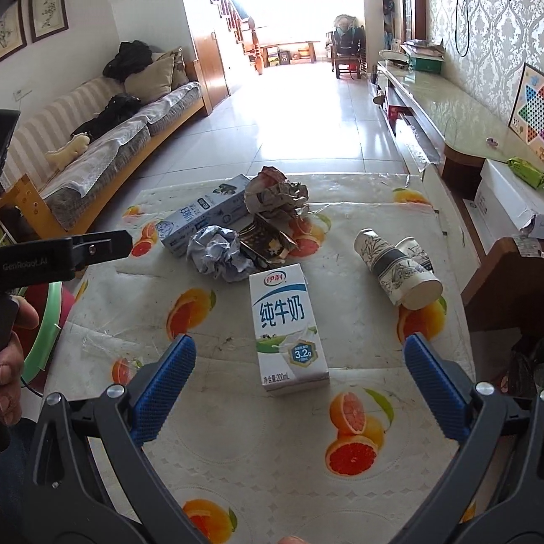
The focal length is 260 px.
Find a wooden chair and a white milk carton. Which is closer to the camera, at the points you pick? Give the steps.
Wooden chair: at (350, 52), depth ~ 224.8 cm
White milk carton: at (288, 331), depth ~ 20.2 cm
Depths: 20.2 < 224.8
Closer: white milk carton
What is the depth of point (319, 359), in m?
0.18
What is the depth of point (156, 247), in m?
0.34
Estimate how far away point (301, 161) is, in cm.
127.8
